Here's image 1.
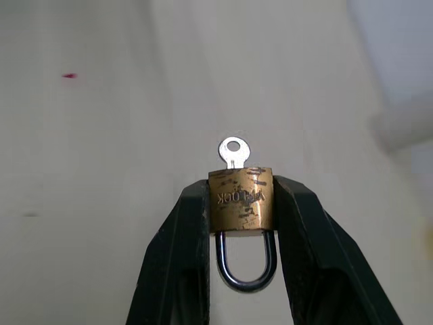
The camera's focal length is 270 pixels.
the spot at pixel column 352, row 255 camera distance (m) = 0.062
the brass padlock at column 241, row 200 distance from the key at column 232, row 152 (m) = 0.023
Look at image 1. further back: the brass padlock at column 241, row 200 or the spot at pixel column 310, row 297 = brass padlock at column 241, row 200
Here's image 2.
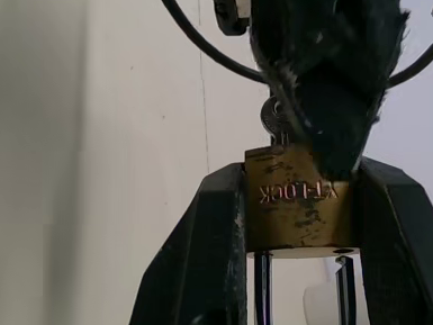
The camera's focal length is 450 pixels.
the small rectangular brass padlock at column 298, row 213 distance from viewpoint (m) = 0.089
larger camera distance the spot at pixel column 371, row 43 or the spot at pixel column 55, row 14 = spot at pixel column 55, row 14
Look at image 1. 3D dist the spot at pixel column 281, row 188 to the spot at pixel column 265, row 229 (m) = 0.014
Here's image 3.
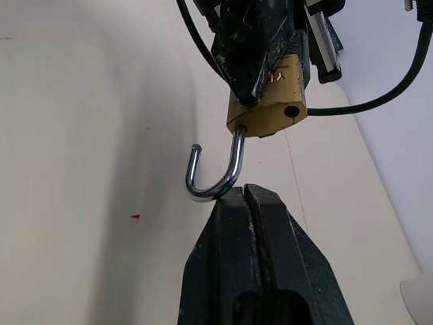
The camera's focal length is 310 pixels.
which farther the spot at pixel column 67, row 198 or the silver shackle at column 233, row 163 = spot at pixel column 67, row 198
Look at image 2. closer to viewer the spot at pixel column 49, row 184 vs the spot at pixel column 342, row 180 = spot at pixel column 342, row 180
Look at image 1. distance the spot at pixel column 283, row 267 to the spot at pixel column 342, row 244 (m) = 0.023
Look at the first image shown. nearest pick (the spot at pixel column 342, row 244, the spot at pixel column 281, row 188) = spot at pixel column 342, row 244
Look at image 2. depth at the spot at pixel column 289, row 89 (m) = 0.076
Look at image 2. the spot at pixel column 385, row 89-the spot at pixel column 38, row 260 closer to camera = spot at pixel column 385, row 89
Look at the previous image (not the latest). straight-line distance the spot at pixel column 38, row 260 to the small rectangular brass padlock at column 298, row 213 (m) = 0.146
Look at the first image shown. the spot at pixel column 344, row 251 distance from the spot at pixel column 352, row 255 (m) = 0.002
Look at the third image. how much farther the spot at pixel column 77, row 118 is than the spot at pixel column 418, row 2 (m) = 0.077
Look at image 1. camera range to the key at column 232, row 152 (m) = 0.103
